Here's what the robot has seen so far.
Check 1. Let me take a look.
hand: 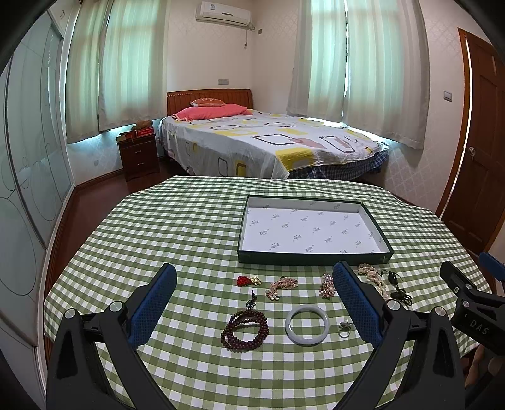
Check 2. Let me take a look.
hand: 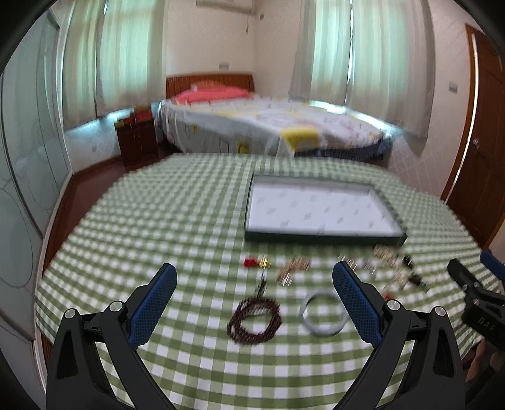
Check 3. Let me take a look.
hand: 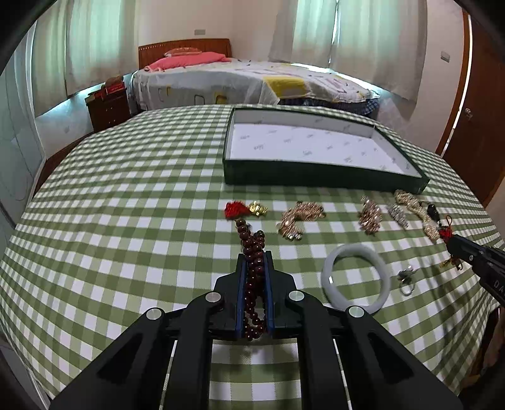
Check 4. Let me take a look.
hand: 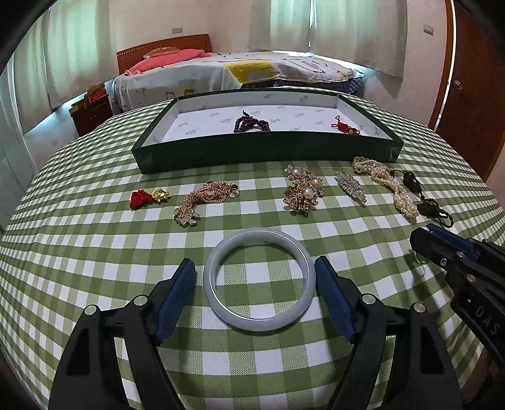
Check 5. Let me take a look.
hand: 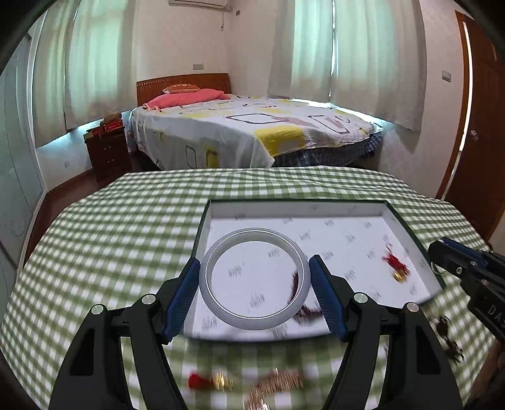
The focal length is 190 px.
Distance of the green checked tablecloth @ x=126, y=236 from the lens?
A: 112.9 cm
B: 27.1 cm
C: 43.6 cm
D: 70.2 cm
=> B
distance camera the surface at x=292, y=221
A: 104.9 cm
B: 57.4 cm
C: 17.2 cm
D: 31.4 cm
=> D
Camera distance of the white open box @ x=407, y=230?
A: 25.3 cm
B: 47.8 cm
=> A
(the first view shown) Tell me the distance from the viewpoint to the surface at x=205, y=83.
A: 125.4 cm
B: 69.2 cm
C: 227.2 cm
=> C
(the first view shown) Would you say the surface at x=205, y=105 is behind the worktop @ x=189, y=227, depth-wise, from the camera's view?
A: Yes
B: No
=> A
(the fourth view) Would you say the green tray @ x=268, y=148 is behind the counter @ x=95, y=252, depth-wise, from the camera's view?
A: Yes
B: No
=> A
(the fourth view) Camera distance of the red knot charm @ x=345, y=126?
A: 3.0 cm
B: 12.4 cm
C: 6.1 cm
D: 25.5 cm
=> D
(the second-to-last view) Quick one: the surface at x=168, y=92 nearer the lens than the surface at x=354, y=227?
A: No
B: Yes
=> A
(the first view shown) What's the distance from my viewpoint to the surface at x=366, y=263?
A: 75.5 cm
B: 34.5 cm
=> B
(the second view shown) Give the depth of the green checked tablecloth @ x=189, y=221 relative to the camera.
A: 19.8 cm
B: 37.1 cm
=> B
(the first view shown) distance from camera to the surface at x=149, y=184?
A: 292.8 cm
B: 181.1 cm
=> B
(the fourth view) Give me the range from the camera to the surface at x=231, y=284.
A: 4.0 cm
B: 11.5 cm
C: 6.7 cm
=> B
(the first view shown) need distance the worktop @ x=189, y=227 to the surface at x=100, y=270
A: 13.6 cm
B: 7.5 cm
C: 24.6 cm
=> C
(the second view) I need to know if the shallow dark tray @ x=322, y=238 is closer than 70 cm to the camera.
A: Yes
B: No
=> A
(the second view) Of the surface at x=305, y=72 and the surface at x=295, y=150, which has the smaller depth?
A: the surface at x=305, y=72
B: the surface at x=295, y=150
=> B
